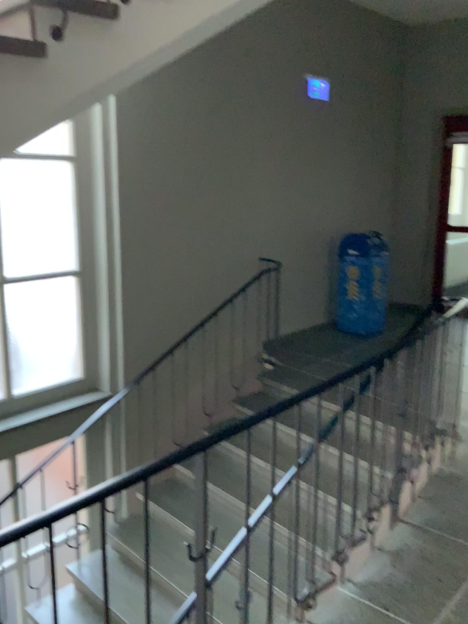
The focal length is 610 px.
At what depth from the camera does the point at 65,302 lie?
14.9 feet

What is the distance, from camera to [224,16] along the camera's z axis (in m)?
2.53

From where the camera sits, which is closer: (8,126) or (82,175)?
(8,126)

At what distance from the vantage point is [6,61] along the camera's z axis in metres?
1.92

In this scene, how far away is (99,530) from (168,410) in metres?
1.02

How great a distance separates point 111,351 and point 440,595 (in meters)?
3.03

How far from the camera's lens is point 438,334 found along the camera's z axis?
3.62 meters

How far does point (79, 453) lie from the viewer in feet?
15.2

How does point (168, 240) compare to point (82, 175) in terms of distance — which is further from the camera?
point (168, 240)

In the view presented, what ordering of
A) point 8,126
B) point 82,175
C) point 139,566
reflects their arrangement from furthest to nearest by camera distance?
point 82,175, point 139,566, point 8,126

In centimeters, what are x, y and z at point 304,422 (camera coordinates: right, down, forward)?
(53, 84, 465)

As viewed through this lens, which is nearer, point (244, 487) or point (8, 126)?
point (8, 126)

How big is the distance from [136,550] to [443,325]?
8.37ft

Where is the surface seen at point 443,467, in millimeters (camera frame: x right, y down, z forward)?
(1232, 914, 3630)

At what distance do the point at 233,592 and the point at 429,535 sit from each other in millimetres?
1268

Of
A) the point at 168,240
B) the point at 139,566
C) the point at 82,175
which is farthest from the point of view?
the point at 168,240

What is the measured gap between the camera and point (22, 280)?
421 centimetres

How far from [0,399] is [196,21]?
2958mm

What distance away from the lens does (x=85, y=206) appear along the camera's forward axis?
4.51m

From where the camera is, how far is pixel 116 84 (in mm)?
2235

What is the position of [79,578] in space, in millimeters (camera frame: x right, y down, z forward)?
(-1076, 1859, 4269)

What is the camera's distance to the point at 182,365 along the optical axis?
4.86 meters

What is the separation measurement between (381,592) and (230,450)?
89.7 inches
